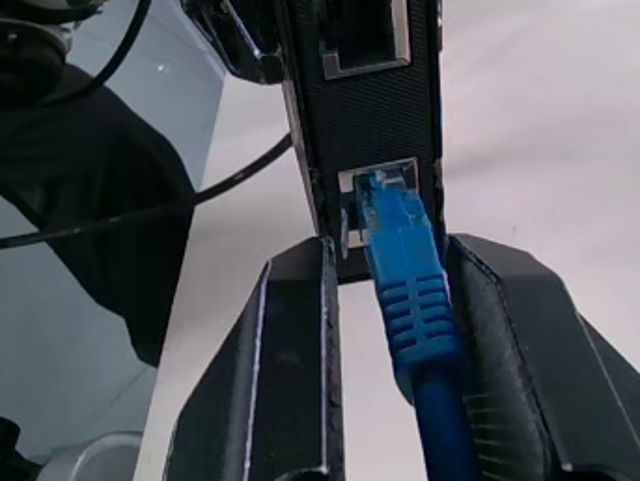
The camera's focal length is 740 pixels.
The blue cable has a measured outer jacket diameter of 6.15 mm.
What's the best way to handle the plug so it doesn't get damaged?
Hold its body and keep it straight.
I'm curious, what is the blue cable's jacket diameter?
6.15 mm
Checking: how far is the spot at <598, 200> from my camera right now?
About 24.4 cm
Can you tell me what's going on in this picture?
A dark gripper is holding a blue network cable with its plug at a port on a black device, above a pale surface.
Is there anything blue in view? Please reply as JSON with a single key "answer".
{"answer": "yes"}
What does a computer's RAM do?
It temporarily holds the data and programs the computer is using.
